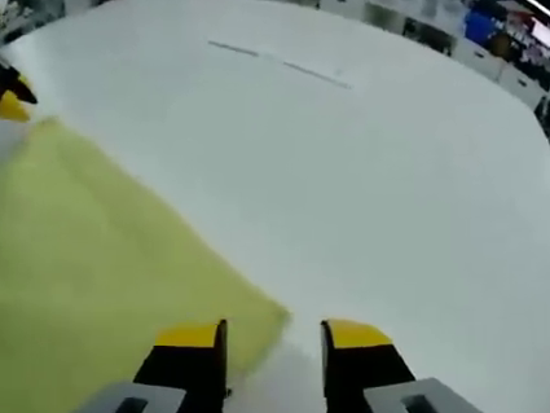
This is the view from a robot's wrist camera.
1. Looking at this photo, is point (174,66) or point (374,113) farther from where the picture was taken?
point (174,66)
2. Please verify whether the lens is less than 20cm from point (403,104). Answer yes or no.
No.
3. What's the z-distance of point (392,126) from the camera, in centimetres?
30.2
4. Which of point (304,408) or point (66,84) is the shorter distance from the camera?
point (304,408)
